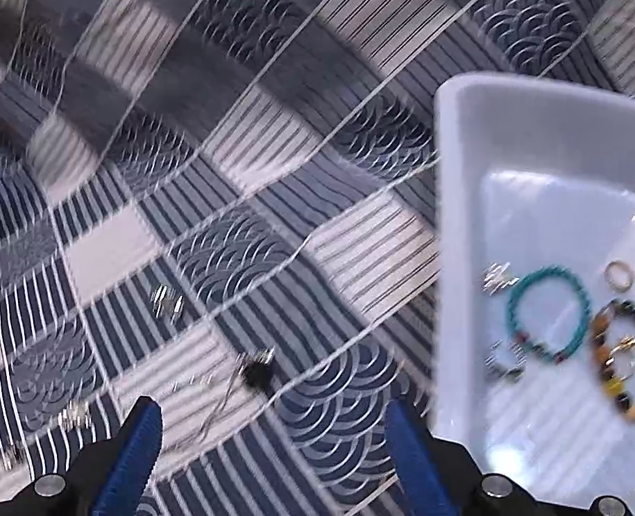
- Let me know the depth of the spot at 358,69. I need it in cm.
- Approximately 29.7 cm.
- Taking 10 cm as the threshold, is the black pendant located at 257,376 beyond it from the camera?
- Yes.
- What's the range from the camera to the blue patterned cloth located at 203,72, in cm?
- Approximately 31.0 cm.
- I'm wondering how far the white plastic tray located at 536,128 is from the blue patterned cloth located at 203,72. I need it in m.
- Approximately 0.256 m.
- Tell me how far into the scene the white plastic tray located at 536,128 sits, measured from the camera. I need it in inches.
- Approximately 10.7 in.
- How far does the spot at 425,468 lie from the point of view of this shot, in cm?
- Approximately 8.3 cm.
